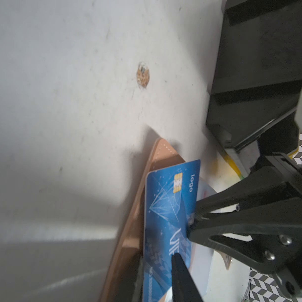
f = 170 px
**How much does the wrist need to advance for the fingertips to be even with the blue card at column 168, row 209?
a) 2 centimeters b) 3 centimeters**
a) 2 centimeters

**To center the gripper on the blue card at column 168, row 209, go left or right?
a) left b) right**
b) right

